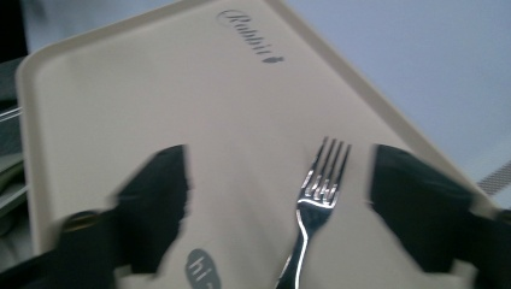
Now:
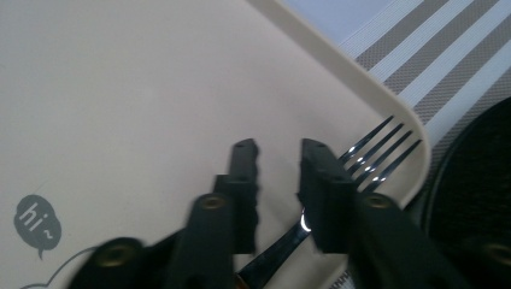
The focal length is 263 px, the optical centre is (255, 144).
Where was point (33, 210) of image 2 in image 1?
[200, 262]
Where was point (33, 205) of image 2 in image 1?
[200, 258]
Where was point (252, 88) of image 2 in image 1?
hidden
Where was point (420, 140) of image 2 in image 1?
out of view
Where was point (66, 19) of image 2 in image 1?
[233, 107]
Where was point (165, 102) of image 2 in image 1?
[310, 193]
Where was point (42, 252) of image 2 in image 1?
out of view
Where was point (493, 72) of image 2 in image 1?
out of view
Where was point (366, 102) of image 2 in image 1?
hidden
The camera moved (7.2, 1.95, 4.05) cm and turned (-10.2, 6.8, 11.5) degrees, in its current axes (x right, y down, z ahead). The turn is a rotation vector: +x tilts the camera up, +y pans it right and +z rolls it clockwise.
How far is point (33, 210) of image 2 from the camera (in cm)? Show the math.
Match in image 1: (200, 262)
Lens distortion: small
With the camera's turn undone = (200, 262) rotated by (10.2, -6.8, -11.5) degrees = (191, 223)
Parallax in x = 191 - 33 = 158 px
Pixels from centre = 191 - 255 = -64 px
Depth = (focal length * move right - pixels from centre * move ahead) / parallax = (263 * 7.2 - (-64) * 4.05) / 158 = (1893.6 - (-259.2)) / 158 = 2152.8 / 158 = 13.6 cm
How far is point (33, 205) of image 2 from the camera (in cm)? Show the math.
Match in image 1: (200, 258)
Lens distortion: small
With the camera's turn undone = (200, 258) rotated by (10.2, -6.8, -11.5) degrees = (190, 219)
Parallax in x = 190 - 33 = 157 px
Pixels from centre = 190 - 255 = -65 px
Depth = (focal length * move right - pixels from centre * move ahead) / parallax = (263 * 7.2 - (-65) * 4.05) / 157 = (1893.6 - (-263.25)) / 157 = 2156.85 / 157 = 13.7 cm
